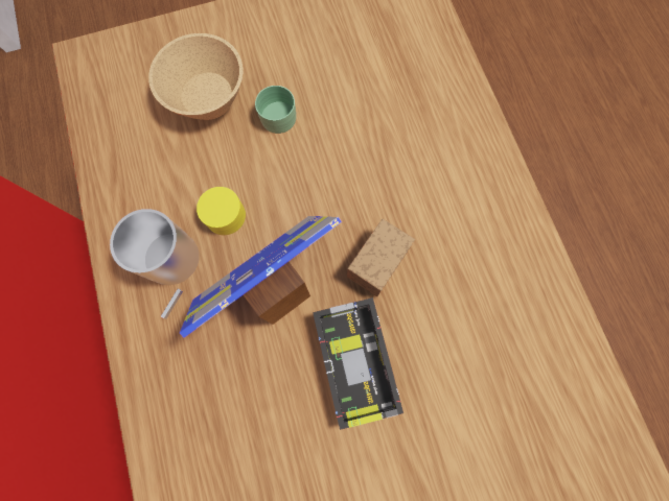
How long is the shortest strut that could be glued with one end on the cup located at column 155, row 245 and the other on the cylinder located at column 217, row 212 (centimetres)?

about 2.1 cm

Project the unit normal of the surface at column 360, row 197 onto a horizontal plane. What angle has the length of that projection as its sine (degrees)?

about 0 degrees

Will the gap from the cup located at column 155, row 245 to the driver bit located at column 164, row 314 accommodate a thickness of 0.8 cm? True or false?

false

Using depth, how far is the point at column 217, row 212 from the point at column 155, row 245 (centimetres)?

about 8.6 cm

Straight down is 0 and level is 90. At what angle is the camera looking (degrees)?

about 14 degrees

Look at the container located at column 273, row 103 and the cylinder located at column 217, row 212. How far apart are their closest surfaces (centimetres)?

about 9.2 cm

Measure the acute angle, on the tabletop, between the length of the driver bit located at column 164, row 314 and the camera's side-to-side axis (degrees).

about 63 degrees

